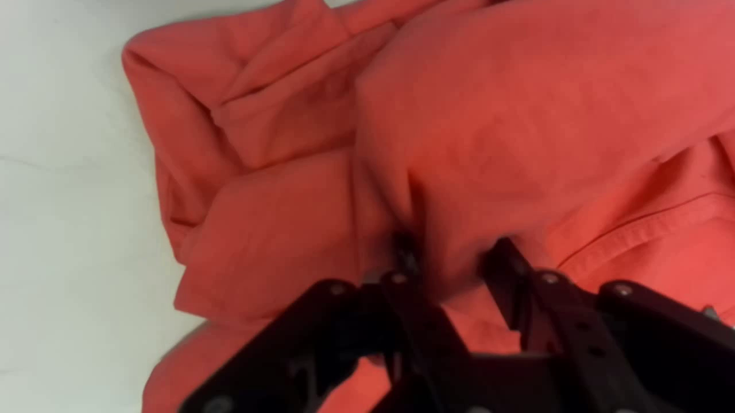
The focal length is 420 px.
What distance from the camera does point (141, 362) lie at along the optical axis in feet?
0.70

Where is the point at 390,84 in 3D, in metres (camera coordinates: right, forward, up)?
(0.007, 0.141, 0.041)

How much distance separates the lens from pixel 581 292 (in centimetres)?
12.5

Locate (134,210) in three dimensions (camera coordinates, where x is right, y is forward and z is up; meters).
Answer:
(-0.114, 0.204, -0.001)

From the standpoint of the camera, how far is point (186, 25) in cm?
17.8

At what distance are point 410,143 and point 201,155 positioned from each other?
10.0 centimetres

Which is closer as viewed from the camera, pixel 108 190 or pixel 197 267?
pixel 197 267

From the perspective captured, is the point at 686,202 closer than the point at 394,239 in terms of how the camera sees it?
No

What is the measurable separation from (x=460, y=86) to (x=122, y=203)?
167 mm

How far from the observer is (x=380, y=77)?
0.14 metres

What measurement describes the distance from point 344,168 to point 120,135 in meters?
0.11

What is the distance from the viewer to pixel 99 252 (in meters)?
0.20

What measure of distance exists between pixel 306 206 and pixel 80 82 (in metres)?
0.12

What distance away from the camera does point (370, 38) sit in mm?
180

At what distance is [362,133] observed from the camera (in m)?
0.15

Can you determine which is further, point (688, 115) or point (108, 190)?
point (108, 190)

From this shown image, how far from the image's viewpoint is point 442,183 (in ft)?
0.46

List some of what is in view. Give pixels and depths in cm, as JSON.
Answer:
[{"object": "cloth", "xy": [534, 109], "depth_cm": 13.8}]
